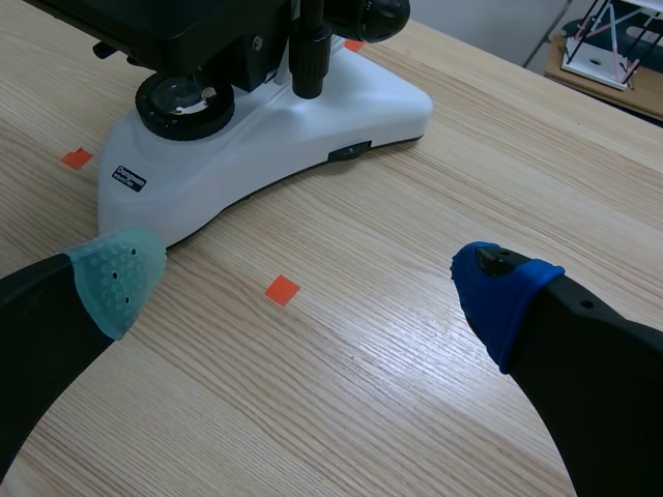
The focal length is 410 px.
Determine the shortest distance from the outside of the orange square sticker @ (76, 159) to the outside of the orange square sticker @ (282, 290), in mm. 196 mm.
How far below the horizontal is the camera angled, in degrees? 60°.
